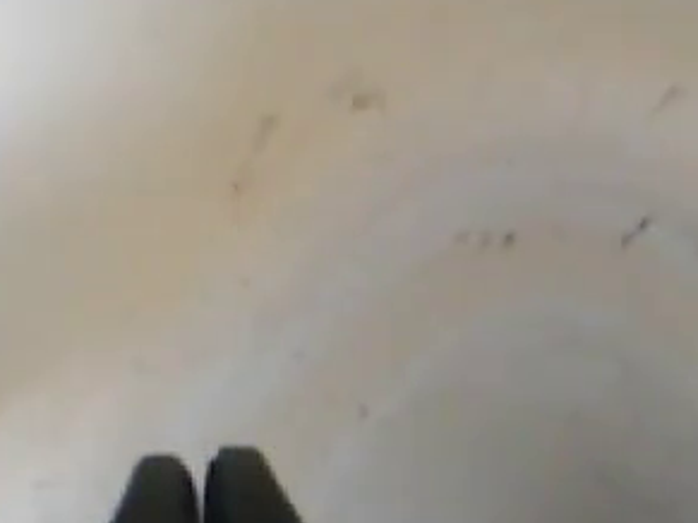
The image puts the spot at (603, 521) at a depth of 15.6 centimeters.
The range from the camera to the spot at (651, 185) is 15.4 centimeters.
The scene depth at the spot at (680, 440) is 15.3 centimeters.
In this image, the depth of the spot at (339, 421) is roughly 16.4 centimeters.
